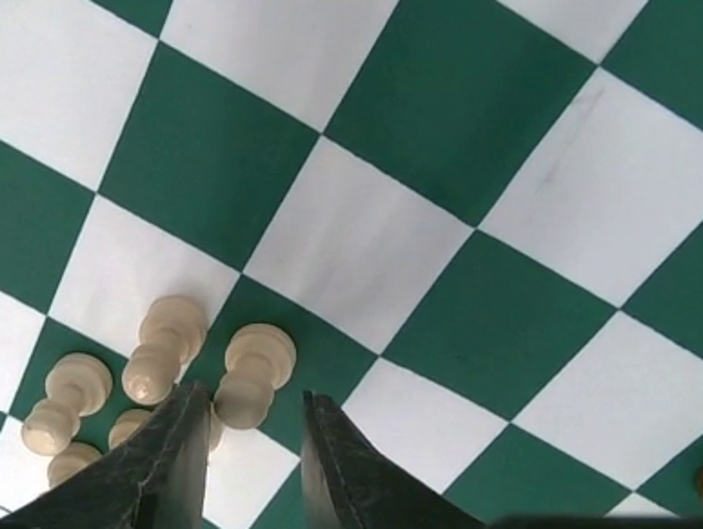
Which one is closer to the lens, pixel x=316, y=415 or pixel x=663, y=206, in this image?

Pixel x=316, y=415

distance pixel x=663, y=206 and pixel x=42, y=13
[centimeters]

12.9 centimetres

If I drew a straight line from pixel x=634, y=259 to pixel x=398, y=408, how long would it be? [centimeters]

6.2 centimetres

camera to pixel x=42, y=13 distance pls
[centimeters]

13.9 centimetres

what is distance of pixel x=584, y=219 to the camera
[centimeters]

15.1 centimetres

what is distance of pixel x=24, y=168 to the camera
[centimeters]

15.3 centimetres

